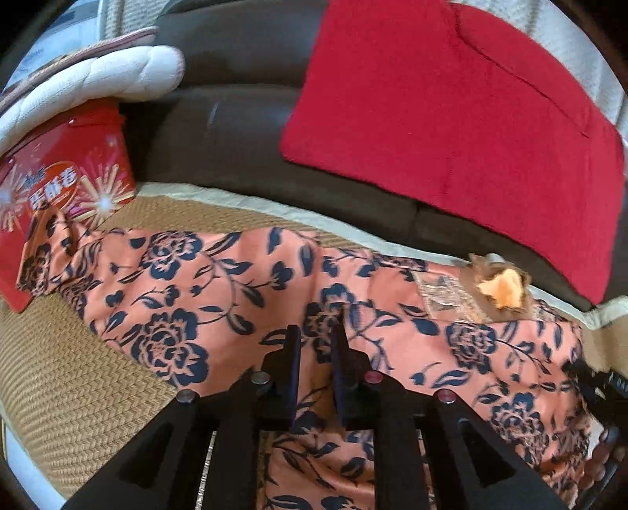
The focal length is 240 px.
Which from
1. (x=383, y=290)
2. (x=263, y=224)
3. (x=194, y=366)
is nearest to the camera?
(x=194, y=366)

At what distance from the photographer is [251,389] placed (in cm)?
7.1

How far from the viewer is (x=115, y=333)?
15.7 cm

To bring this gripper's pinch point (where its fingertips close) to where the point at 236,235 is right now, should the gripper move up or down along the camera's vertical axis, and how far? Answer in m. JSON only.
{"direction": "up", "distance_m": 0.069}

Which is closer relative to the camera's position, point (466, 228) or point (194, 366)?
point (194, 366)

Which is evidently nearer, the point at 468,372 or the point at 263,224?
the point at 468,372

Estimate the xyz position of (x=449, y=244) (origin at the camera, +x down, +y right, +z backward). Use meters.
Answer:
(-0.040, 0.217, -0.340)

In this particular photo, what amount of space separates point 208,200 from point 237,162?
7.1cm

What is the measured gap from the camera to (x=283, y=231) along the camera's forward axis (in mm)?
226

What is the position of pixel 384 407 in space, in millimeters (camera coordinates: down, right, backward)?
(41, 21, -61)

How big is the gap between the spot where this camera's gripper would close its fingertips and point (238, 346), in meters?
0.072

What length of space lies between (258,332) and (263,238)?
0.299ft

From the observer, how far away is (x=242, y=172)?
32.8cm

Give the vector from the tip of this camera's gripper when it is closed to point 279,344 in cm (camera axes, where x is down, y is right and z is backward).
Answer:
(2.1, -2.4, -4.3)

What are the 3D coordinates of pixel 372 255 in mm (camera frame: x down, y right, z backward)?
(-15, 65, -260)

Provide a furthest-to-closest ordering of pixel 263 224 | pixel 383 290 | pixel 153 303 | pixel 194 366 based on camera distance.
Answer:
1. pixel 263 224
2. pixel 383 290
3. pixel 153 303
4. pixel 194 366

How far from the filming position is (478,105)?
0.792 feet

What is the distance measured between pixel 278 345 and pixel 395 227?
0.850 ft

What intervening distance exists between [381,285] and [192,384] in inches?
7.61

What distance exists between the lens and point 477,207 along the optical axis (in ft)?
0.968

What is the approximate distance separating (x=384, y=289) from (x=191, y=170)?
0.338 metres

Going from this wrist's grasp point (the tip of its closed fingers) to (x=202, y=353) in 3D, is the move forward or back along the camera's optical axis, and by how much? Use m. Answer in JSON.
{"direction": "forward", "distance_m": 0.029}

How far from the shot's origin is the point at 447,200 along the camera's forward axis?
0.988 feet

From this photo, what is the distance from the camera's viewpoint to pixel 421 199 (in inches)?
12.14

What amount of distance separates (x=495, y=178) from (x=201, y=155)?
0.459m

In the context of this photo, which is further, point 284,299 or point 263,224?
point 263,224

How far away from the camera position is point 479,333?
0.216 metres
